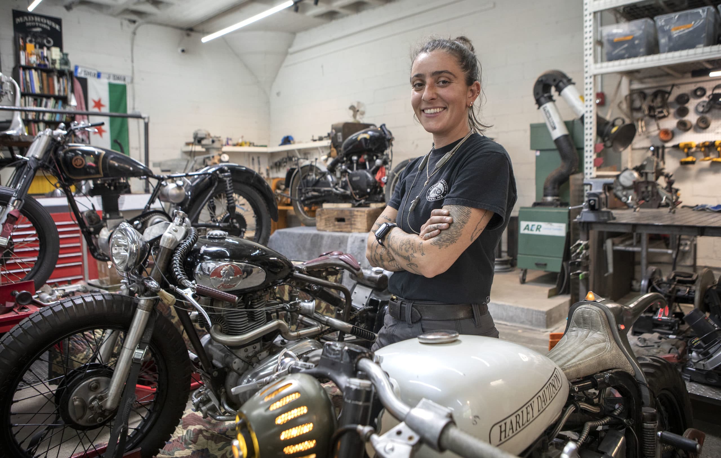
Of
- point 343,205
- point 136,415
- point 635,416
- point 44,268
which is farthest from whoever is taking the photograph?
point 343,205

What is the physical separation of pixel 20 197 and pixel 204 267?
5.02ft

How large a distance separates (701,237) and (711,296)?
250 centimetres

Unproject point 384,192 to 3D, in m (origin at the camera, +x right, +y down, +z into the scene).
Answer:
(0.26, -0.39, 4.95)

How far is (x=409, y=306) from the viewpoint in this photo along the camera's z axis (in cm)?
119

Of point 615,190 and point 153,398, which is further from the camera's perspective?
point 615,190

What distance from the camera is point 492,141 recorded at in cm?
117

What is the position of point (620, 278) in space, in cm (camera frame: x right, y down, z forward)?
(222, 42, 396)

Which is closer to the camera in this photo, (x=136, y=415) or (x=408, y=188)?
(x=408, y=188)

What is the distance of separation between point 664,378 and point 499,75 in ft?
16.5

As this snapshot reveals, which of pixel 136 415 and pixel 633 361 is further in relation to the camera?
pixel 136 415

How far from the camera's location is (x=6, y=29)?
255 inches

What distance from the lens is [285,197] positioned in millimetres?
6621

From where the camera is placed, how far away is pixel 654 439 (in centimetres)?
118

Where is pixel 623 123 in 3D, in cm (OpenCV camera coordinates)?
(225, -90, 398)

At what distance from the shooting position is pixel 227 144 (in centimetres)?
865

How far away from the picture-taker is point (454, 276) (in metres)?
1.16

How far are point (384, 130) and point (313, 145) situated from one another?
3.04 m

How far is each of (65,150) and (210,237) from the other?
1.79 metres

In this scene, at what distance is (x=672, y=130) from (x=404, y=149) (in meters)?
3.35

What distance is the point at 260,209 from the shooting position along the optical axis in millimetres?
3717

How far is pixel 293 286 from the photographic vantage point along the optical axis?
206 centimetres

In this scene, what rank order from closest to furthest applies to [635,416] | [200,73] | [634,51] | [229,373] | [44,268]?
[635,416] < [229,373] < [44,268] < [634,51] < [200,73]
